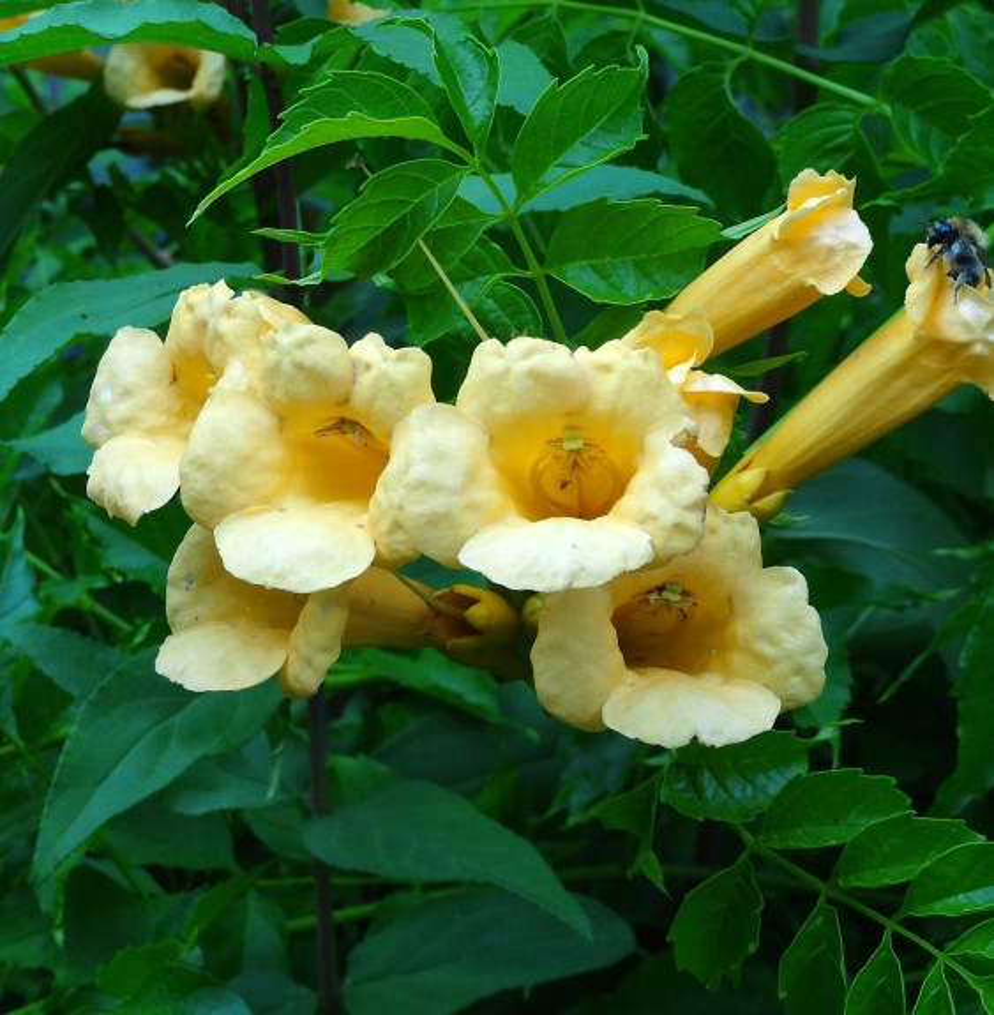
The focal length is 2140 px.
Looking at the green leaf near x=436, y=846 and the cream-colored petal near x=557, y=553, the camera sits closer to the cream-colored petal.
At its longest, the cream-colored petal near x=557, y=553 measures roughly 0.027 m.
